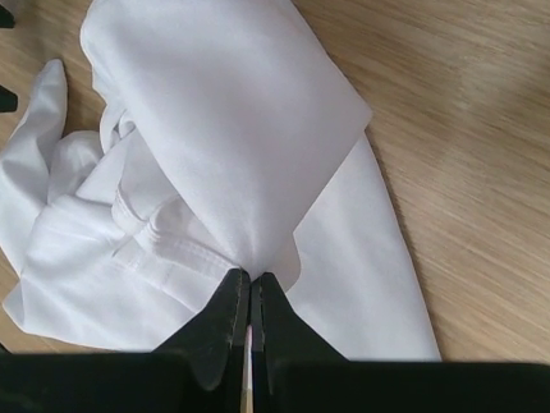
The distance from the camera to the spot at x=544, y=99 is 184 millimetres.
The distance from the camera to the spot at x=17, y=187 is 290 millimetres.
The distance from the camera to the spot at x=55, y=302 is 296 millimetres.
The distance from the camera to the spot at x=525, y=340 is 216 millimetres.
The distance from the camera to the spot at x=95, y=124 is 322 millimetres.
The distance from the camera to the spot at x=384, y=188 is 225 millimetres.
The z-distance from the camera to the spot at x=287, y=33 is 169 millimetres.
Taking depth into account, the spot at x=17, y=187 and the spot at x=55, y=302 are 72 millimetres apart.
